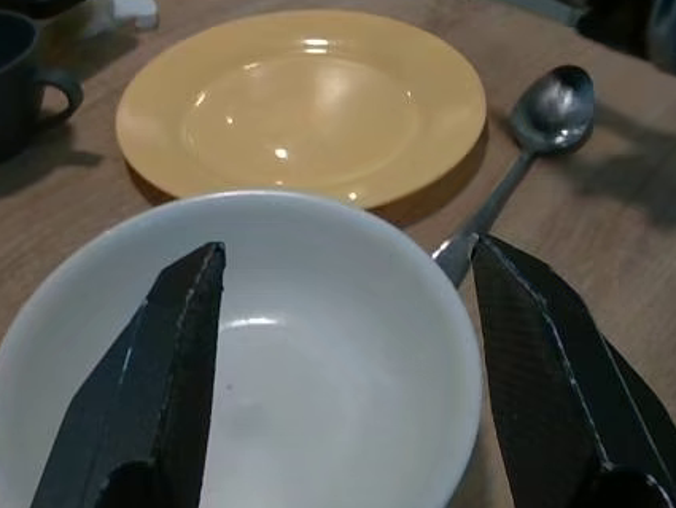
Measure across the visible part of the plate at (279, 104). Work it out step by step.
Real size ≈ 21.5 cm
Edges: (122, 97), (484, 115)
Size in pixels = √((484 - 122)² + (115 - 97)²) = 362 px
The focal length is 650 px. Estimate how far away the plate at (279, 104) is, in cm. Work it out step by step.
Distance from the camera = focal length × real size / size in pixels = 650 × 21.5 / 362 = 38.6 cm
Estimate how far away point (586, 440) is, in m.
0.069
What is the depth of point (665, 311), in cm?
26.2
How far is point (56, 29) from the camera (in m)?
0.471
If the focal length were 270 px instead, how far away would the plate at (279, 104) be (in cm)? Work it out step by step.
Distance from the camera = focal length × real size / size in pixels = 270 × 21.5 / 362 = 16.0 cm
